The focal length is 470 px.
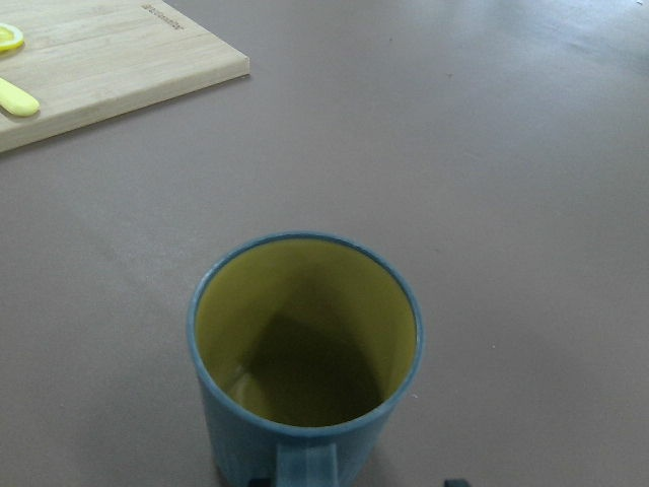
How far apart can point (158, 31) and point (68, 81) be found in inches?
4.79

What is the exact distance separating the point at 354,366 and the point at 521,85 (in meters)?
0.432

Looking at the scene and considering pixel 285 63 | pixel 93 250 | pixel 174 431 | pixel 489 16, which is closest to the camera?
pixel 174 431

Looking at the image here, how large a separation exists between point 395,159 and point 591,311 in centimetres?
18.7

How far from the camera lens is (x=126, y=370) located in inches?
9.54

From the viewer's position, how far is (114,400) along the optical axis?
0.759 ft

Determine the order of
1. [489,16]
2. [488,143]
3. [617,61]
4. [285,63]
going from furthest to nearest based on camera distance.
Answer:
[489,16]
[617,61]
[285,63]
[488,143]

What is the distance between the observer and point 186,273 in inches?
11.41

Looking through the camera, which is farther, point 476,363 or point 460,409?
point 476,363

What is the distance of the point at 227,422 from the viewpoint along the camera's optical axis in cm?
15.1

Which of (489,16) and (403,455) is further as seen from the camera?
(489,16)

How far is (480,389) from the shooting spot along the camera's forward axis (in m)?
0.260

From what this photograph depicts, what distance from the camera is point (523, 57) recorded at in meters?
0.580

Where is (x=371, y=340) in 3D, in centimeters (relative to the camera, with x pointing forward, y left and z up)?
(20.9, -2.1, -4.2)

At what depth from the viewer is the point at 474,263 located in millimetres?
326

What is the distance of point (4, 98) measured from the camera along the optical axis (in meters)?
0.353

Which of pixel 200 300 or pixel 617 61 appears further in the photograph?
pixel 617 61

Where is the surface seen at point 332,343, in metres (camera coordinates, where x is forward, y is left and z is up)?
(0.232, -0.003, -0.048)

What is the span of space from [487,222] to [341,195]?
0.113 m

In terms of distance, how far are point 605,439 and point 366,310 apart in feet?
0.514

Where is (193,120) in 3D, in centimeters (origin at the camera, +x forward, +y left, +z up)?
(40.3, 11.2, 10.8)

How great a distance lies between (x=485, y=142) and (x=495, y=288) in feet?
0.584

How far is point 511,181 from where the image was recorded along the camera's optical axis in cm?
39.9
